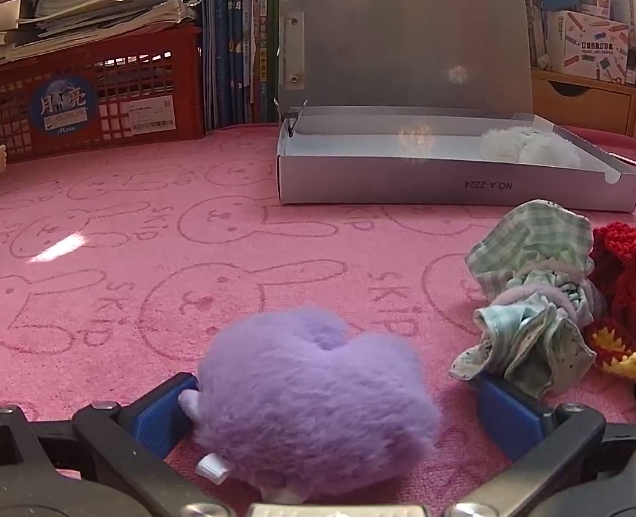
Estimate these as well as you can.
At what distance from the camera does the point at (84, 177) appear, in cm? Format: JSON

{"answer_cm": 41.0}

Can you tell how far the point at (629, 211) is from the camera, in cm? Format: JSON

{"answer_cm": 31.6}

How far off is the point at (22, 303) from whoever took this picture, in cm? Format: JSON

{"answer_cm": 21.3}

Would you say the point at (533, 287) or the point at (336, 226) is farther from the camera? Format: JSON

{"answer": "point at (336, 226)"}

